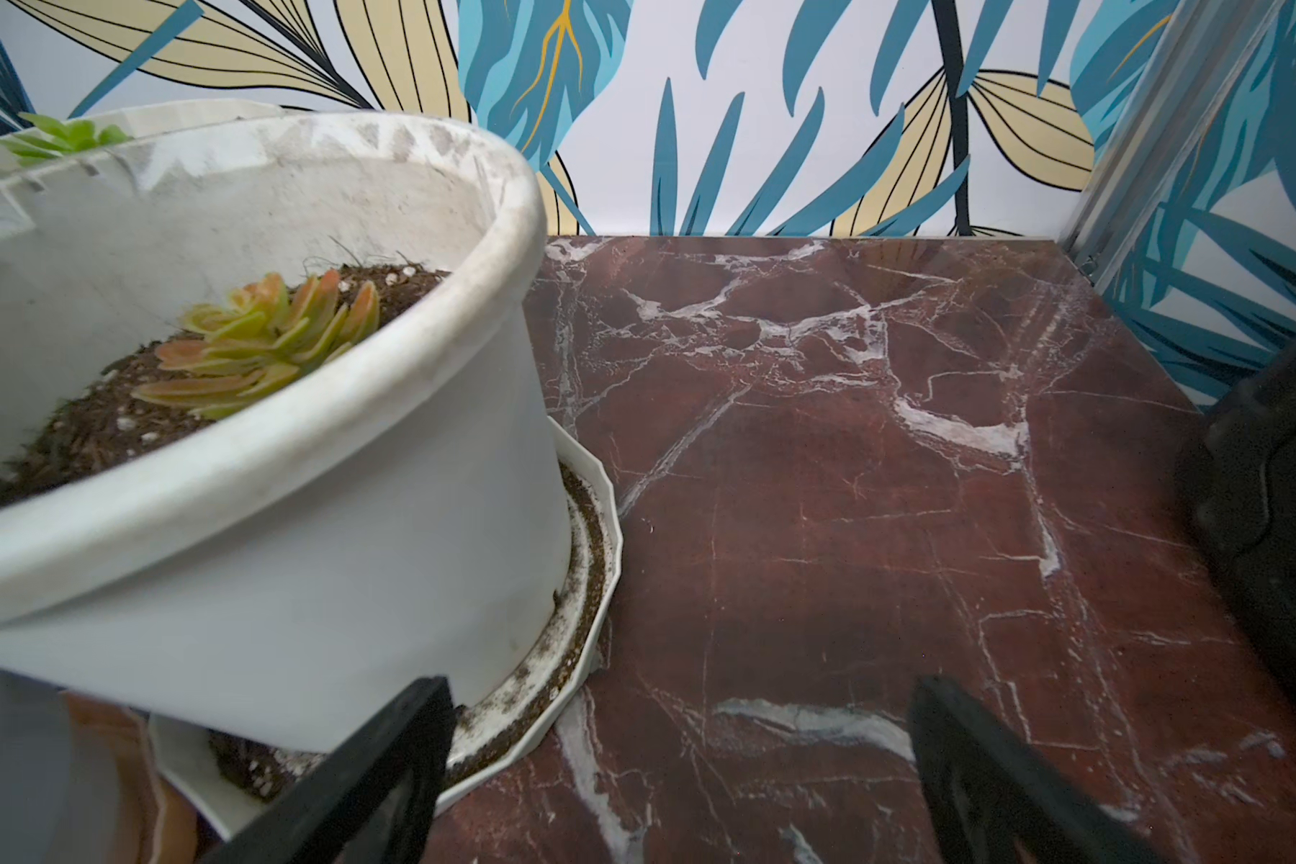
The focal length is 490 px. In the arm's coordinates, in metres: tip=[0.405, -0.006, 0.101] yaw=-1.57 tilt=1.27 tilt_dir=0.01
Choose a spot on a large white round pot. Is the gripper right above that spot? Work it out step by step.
Large white round pot: at (299, 524)
Where the gripper would land: (688, 802)
Error right in the picture ≈ -0.065 m
Error up in the picture ≈ 0.015 m
Picture right, in the arm's axes = (cos(yaw), sin(yaw)) = (cos(-1.57), sin(-1.57)) = (0.001, -1.000)
Picture up, in the arm's axes = (-sin(yaw), cos(yaw)) = (1.000, 0.001)
Move = error right × picture right + error up × picture up = -0.065 × (0.001, -1.000) + 0.015 × (1.000, 0.001) = (0.015, 0.065) m
Goal = tip + move = (0.405, -0.006) + (0.015, 0.065) = (0.420, 0.059) m
Length of the move = √(0.015² + 0.065²) = 0.067 m
Lined up (within 0.02 m)? 0.067 ≥ 0.02, so no
